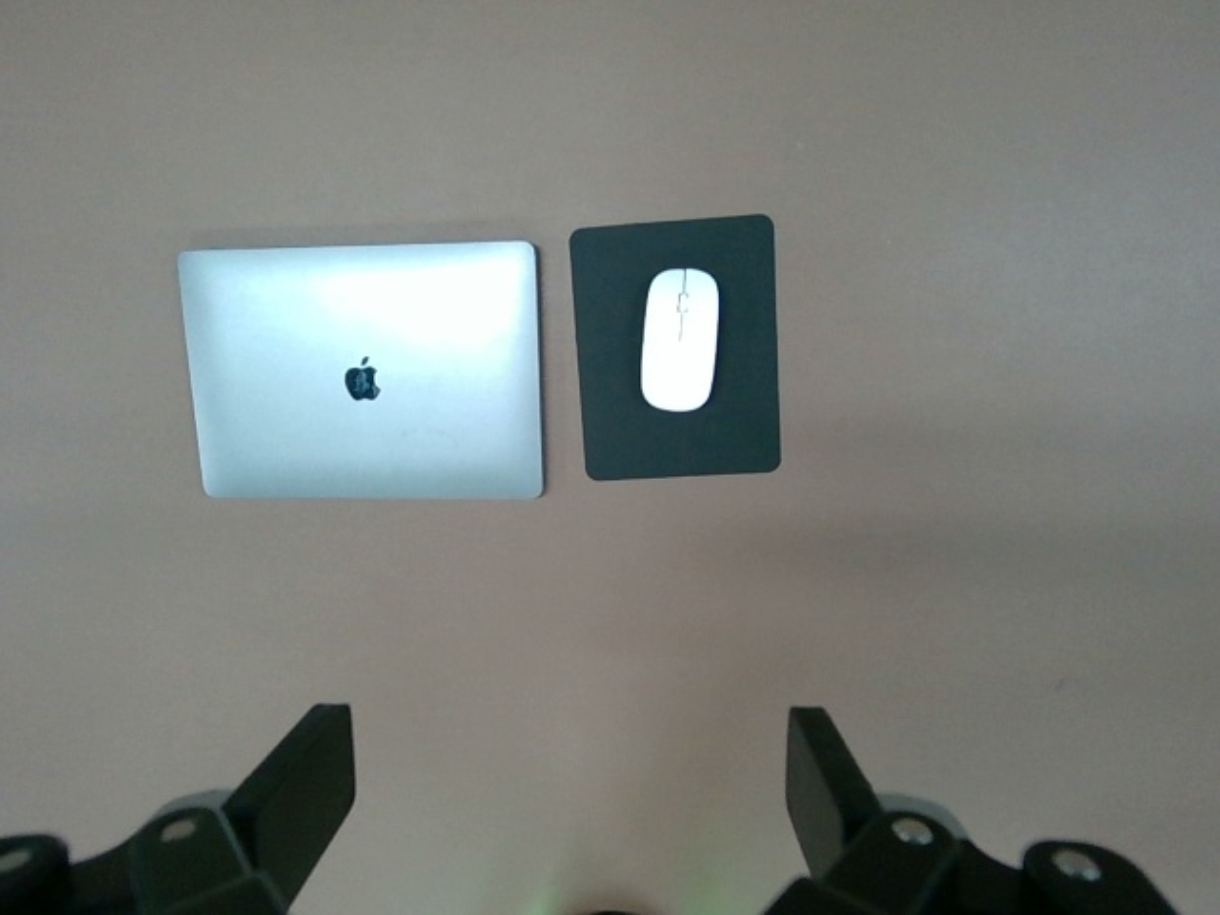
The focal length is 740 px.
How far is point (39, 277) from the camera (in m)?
0.631
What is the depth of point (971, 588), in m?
0.628
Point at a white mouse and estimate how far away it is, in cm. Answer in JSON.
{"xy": [683, 296], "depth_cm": 58.4}
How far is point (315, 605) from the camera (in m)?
0.669
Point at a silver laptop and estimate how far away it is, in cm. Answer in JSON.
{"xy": [363, 372], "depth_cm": 62.1}
